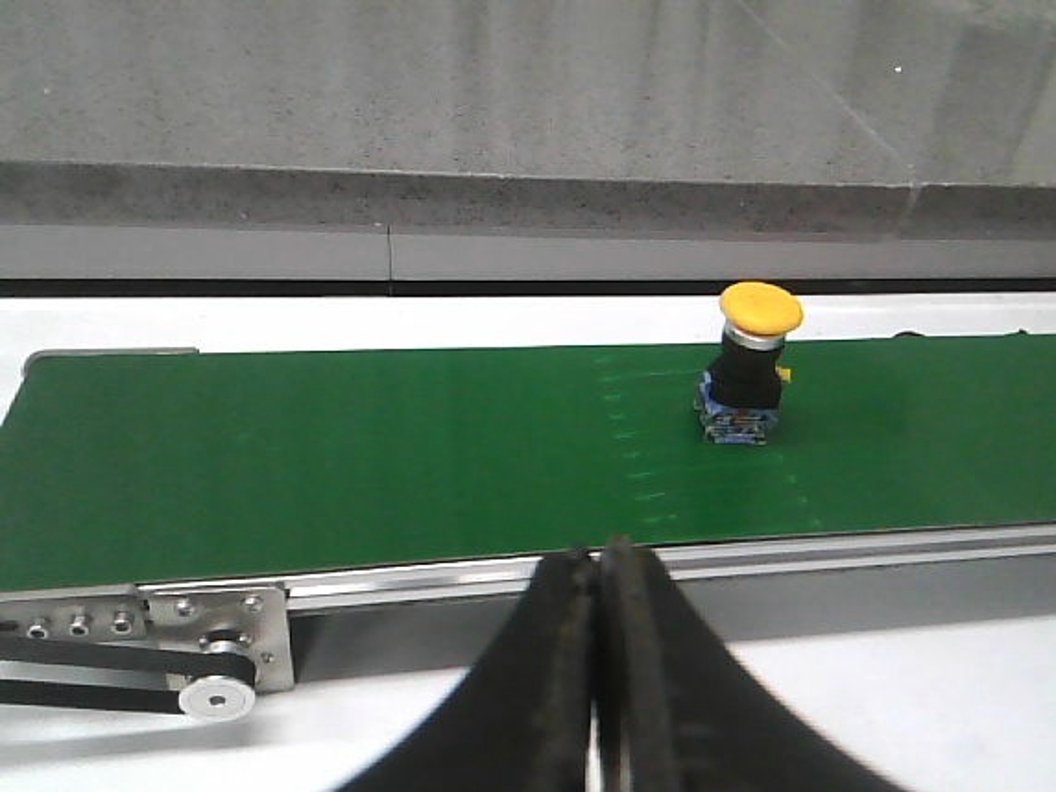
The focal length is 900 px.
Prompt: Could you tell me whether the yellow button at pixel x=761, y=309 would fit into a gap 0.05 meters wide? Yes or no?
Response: yes

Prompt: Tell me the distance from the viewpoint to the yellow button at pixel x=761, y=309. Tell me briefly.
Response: Measured from the camera, the yellow button at pixel x=761, y=309 is 16.1 inches away.

